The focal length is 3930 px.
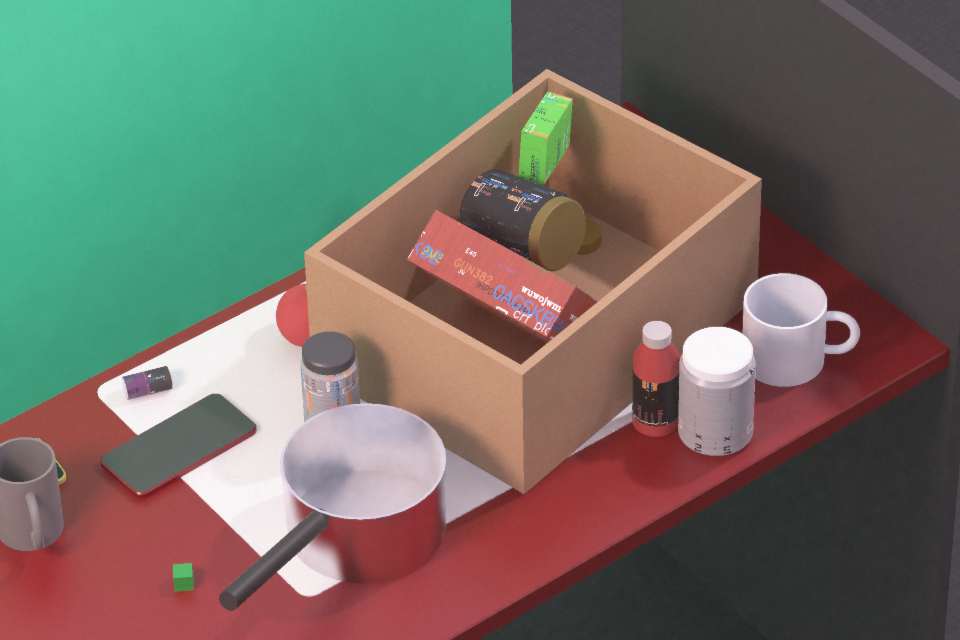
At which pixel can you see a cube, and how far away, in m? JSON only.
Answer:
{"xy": [183, 577], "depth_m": 4.007}

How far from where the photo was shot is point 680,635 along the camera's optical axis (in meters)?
4.895

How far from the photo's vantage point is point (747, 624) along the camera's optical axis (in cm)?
490.6

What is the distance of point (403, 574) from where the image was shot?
402.7cm

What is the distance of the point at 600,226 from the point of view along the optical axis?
174.16 inches

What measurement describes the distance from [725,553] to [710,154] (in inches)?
30.89

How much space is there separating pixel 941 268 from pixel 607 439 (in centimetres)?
40.5

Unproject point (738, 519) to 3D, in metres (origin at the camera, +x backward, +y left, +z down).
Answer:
(-4.816, -0.317, 0.244)

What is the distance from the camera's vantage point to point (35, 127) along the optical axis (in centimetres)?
435.8

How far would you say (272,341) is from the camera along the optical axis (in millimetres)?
4296

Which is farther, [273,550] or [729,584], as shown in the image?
[729,584]

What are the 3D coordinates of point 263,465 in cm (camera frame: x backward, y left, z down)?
(-415.2, 22.9, 15.4)

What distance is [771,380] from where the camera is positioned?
13.869ft

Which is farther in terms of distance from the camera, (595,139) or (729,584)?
(729,584)

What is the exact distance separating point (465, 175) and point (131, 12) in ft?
1.363

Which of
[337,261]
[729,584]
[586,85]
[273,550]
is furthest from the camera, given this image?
[586,85]

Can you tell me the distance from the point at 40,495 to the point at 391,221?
1.647ft

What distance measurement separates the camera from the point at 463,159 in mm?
4293

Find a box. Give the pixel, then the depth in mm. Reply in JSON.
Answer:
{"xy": [498, 278], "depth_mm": 4149}
